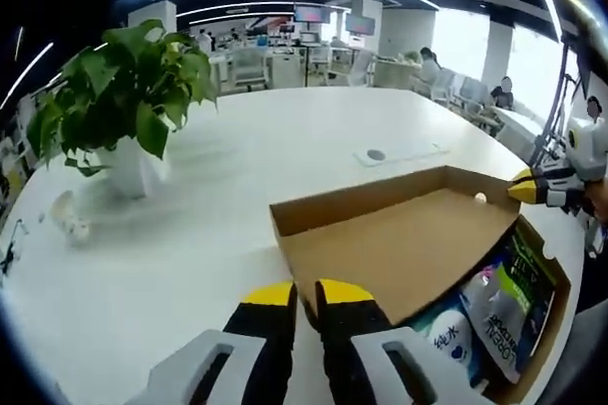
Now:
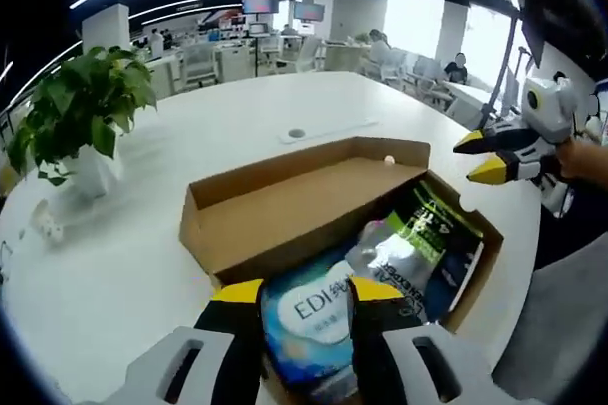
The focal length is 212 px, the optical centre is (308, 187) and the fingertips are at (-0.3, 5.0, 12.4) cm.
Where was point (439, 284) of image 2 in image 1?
[527, 333]
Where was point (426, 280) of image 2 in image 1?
[520, 330]
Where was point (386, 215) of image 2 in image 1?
[495, 266]
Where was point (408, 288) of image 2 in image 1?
[508, 338]
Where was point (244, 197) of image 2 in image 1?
[336, 229]
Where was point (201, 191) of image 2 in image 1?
[287, 215]
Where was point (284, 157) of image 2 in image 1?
[380, 184]
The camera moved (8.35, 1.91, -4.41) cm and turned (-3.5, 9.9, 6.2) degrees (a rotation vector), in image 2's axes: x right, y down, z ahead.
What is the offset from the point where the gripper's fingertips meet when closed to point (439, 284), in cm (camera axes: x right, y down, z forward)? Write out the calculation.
Match in image 1: (527, 333)
Lens distortion: too large to triangulate
Estimated depth ≈ 16.2 cm
Right of the camera ≈ 12.9 cm
Down from the camera ≈ 9.6 cm
From the fingertips = (right, down, depth) - fingertips = (12.9, 9.6, 16.2) - (-0.3, 5.0, 12.4) = (13.2, 4.6, 3.8) cm
Would the fingertips close on that exact spot? no
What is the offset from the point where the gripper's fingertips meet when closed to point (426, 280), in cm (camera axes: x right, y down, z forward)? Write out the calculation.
Match in image 1: (520, 330)
Lens distortion: too large to triangulate
Estimated depth ≈ 16.5 cm
Right of the camera ≈ 11.3 cm
Down from the camera ≈ 8.9 cm
From the fingertips = (right, down, depth) - fingertips = (11.3, 8.9, 16.5) - (-0.3, 5.0, 12.4) = (11.6, 3.9, 4.1) cm
Would the fingertips close on that exact spot? no
